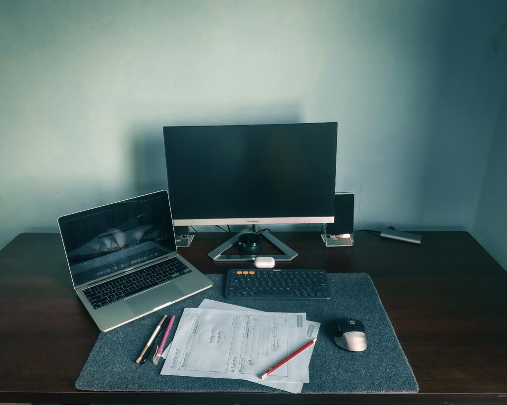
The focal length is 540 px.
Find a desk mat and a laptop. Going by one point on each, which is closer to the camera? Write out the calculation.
Desk mat: at (324, 357), depth ≈ 115.0 cm
Laptop: at (127, 260), depth ≈ 141.6 cm
Compare the depths: 115.0 < 141.6
Answer: desk mat
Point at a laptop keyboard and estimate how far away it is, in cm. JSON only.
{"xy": [135, 282], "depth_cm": 136.9}
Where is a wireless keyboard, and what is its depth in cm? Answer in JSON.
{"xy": [277, 284], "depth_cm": 135.4}
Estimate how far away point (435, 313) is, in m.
1.265
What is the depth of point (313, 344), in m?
1.178
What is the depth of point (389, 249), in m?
1.524
